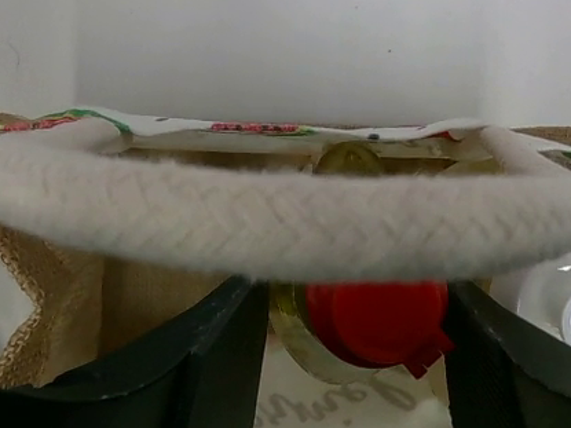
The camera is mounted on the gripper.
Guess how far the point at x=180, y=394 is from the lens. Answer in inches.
3.1in

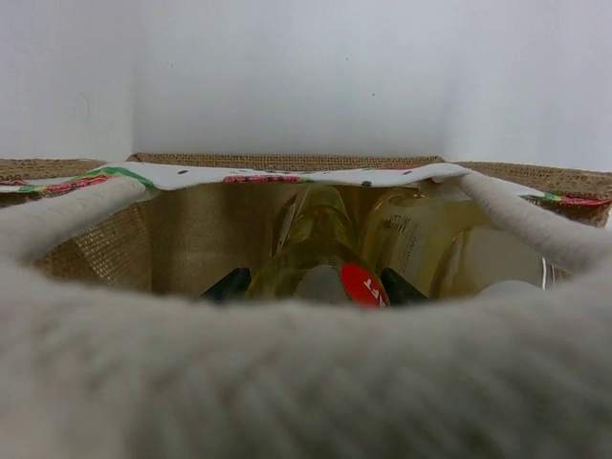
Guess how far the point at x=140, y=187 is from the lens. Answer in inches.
4.2in

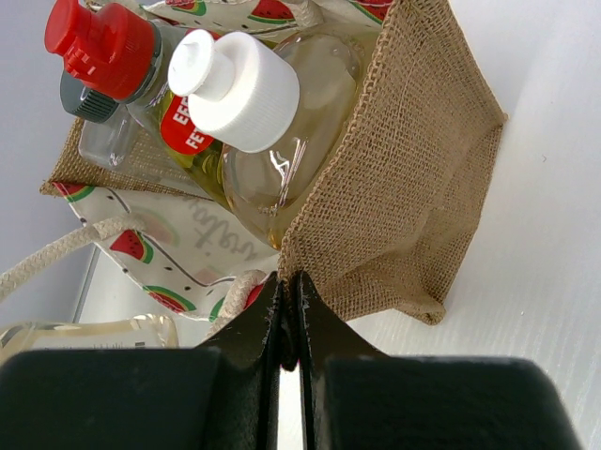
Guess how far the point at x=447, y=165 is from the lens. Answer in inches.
6.5in

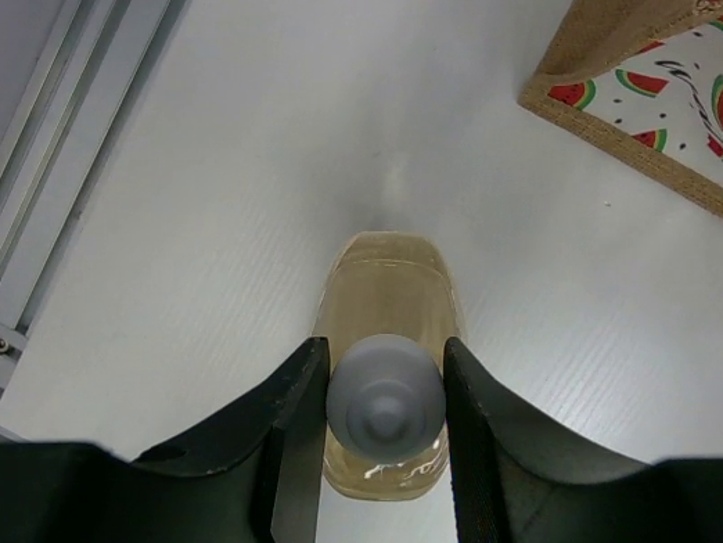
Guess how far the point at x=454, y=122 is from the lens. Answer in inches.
12.3in

